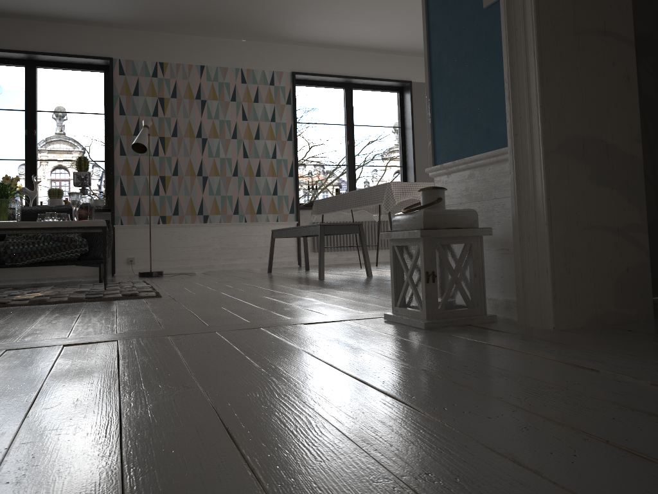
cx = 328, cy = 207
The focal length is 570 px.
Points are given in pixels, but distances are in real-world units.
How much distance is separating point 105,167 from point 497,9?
5977mm

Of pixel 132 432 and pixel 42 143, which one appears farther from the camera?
pixel 42 143

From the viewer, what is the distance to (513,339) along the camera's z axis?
62.8 inches

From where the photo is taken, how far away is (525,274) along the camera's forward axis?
1838 millimetres

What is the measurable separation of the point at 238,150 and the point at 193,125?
0.64 meters

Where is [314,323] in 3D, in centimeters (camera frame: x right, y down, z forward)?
(-5, 42, 208)

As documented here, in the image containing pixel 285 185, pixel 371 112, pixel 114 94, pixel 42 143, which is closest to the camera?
pixel 114 94

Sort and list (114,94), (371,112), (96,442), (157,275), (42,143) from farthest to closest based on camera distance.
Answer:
1. (371,112)
2. (42,143)
3. (114,94)
4. (157,275)
5. (96,442)

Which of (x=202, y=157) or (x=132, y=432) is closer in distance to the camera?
(x=132, y=432)

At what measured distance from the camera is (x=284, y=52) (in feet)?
25.2

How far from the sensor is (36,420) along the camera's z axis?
98 cm

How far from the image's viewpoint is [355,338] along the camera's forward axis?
1.72 m

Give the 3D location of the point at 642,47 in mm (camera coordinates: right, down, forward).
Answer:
(1416, -724, 2571)

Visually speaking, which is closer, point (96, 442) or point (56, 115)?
point (96, 442)

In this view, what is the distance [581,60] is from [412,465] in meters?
1.56

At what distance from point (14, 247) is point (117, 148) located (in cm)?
227

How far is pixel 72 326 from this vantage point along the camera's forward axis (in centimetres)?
223

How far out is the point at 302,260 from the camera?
7.86 meters

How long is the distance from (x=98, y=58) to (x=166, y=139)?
123 cm

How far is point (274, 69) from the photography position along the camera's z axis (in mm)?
7627

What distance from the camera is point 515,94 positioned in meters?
1.87

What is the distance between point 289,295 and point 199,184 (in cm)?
421

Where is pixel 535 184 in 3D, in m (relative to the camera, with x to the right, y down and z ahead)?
(0.66, -0.08, 1.81)
